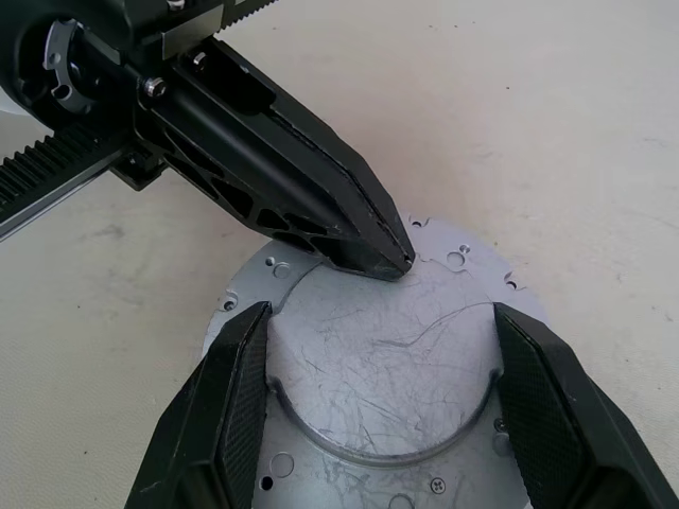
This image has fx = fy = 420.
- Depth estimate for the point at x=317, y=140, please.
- I'd say 3.7in.
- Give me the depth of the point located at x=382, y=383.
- 3.6in.
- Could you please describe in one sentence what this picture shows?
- A black gripper with three visible fingers is positioned around a scratched, round silver metal object on a pale surface.
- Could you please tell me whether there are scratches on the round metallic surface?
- Yes, there are.
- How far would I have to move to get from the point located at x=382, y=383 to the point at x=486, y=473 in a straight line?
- Around 1.1in, point to point.
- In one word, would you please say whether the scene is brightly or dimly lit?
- Brightly
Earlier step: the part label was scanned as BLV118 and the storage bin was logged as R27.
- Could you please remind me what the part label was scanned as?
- BLV118
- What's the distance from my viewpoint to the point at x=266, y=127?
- Roughly 3.5in from the viewpoint.
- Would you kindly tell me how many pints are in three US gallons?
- 24 US pints
